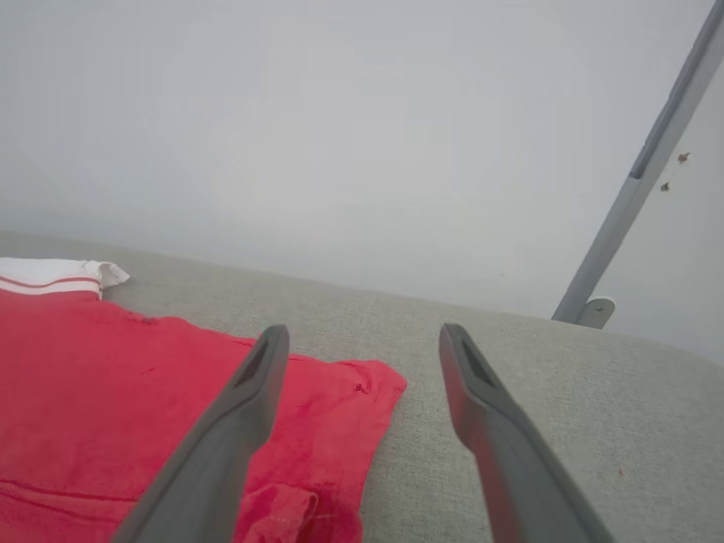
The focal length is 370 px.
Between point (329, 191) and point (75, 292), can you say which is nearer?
point (75, 292)

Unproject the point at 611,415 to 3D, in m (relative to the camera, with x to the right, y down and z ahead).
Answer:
(0.182, 0.105, 0.269)

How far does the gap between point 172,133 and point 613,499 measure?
0.553 metres

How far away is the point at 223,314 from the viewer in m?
0.313

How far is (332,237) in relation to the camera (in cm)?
52.0

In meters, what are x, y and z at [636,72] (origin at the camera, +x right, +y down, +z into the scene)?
(0.280, -0.203, 0.371)

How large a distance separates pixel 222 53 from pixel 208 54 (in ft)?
0.054

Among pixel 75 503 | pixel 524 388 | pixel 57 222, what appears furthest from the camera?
pixel 57 222

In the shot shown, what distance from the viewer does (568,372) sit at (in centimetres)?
29.8

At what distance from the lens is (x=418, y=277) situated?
542 mm

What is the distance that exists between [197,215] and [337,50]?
0.293 metres

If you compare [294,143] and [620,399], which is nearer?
[620,399]

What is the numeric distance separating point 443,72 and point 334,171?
166mm

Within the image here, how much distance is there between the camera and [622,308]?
1.983 feet

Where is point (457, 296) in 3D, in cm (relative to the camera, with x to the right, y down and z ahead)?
(14.2, 3.7, 55.2)

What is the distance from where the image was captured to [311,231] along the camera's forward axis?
0.518m

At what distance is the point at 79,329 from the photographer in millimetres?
285

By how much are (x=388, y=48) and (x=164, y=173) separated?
12.95 inches

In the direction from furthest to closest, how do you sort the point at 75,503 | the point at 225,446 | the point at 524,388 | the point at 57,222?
the point at 57,222, the point at 524,388, the point at 75,503, the point at 225,446

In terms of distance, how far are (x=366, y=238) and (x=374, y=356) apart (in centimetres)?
25.3

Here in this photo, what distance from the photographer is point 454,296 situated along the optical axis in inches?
21.80

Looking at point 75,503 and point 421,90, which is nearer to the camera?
point 75,503

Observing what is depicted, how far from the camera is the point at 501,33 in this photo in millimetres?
362
